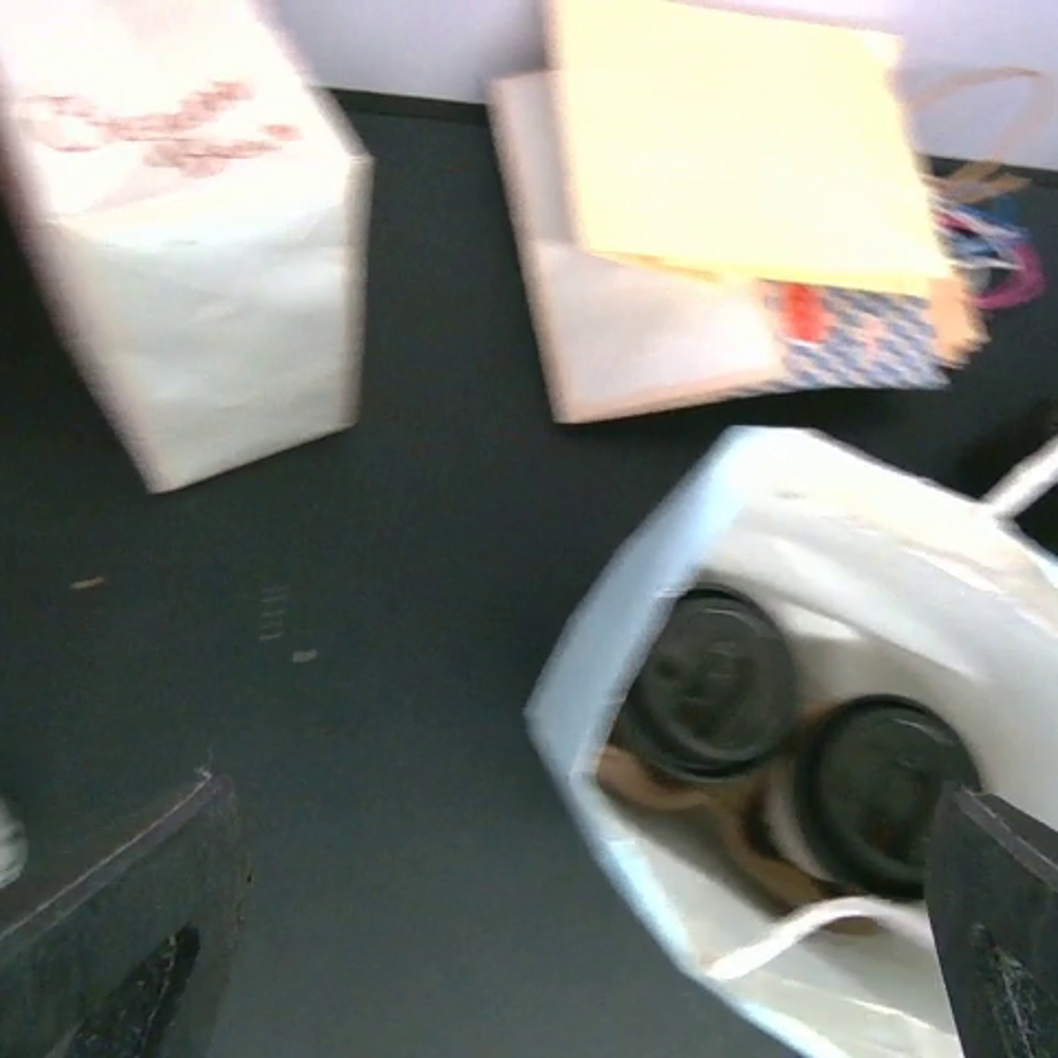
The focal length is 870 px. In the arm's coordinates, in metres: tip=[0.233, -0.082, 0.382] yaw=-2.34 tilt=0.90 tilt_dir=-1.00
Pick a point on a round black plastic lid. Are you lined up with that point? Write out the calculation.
Round black plastic lid: at (710, 706)
Spot straight below the gripper: (386, 902)
Gap right in the picture ≈ 0.121 m
Gap up in the picture ≈ 0.077 m
Picture right, in the arm's axes = (cos(yaw), sin(yaw)) = (cos(-2.34), sin(-2.34)) = (-0.696, -0.718)
Picture up, in the arm's axes = (-sin(yaw), cos(yaw)) = (0.718, -0.696)
Move = gap right × picture right + gap up × picture up = 0.121 × (-0.696, -0.718) + 0.077 × (0.718, -0.696) = (-0.029, -0.140) m
New position = tip + move = (0.233, -0.082) + (-0.029, -0.140) = (0.204, -0.222) m
Distance to move = √((-0.029)² + (-0.140)²) = 0.143 m
Lined up (within 0.02 m)? 0.143 ≥ 0.02, so no
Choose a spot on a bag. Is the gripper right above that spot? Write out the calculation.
Bag: at (902, 585)
Spot straight below the gripper: (386, 902)
Gap right in the picture ≈ 0.179 m
Gap up in the picture ≈ 0.115 m
Picture right, in the arm's axes = (cos(yaw), sin(yaw)) = (cos(-2.34), sin(-2.34)) = (-0.696, -0.718)
Picture up, in the arm's axes = (-sin(yaw), cos(yaw)) = (0.718, -0.696)
Move = gap right × picture right + gap up × picture up = 0.179 × (-0.696, -0.718) + 0.115 × (0.718, -0.696) = (-0.042, -0.209) m
New position = tip + move = (0.233, -0.082) + (-0.042, -0.209) = (0.191, -0.291) m
Distance to move = √((-0.042)² + (-0.209)²) = 0.213 m
Lined up (within 0.02 m)? 0.213 ≥ 0.02, so no
